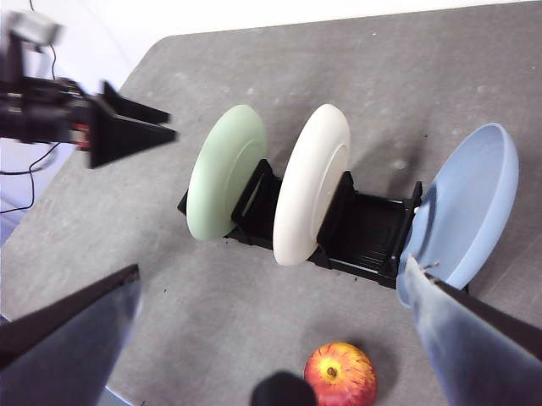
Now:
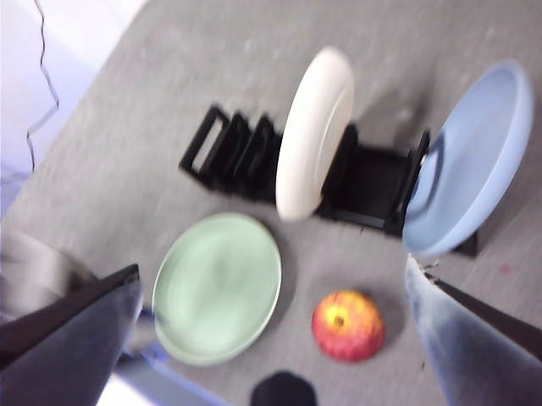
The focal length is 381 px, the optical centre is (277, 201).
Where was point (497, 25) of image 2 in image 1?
[487, 83]
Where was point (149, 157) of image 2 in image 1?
[149, 196]
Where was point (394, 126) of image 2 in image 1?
[388, 175]
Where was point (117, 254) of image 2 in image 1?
hidden
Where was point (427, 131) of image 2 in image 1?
[419, 183]
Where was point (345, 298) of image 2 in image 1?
[339, 348]
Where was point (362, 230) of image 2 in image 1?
[356, 278]
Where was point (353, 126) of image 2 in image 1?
[349, 174]
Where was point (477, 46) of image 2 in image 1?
[468, 102]
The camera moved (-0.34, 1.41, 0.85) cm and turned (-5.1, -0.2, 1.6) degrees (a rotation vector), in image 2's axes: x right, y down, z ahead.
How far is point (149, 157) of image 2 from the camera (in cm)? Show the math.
Match in image 1: (149, 196)
Lens distortion: small
Without the rotation = (149, 196) rotated by (5.1, 0.2, -1.6) degrees = (149, 166)
Disparity in y = 166 - 157 = 9 px, too small to triangulate
Depth ≈ 72.1 cm
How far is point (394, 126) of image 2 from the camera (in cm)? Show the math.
Match in image 1: (388, 175)
Lens distortion: small
Without the rotation = (388, 175) rotated by (5.1, 0.2, -1.6) degrees = (389, 137)
Disparity in y = 137 - 126 = 11 px
Pixels from centre = 137 - 201 = -64 px
Depth = (focal length · move down - pixels from centre · move ahead) / disparity = (381 · 1.41 - (-64) · 0.85) / 11 = (537.21 - (-54.4)) / 11 = 591.61 / 11 = 53.8 cm
